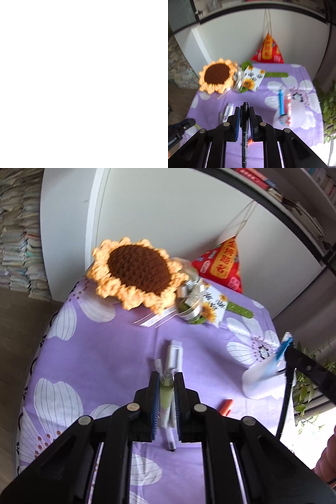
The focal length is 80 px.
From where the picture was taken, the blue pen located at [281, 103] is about 6.2 inches away.
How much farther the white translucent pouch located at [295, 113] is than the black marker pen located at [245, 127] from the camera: 5.2 inches.
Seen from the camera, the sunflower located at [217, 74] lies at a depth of 12.2 inches.
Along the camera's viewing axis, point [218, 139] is 2.0 inches out.
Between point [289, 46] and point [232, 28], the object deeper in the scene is point [289, 46].
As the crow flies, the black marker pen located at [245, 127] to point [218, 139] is 2.3 inches.
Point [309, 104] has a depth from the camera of 9.7 inches.
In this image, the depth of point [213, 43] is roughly 20.6 inches.
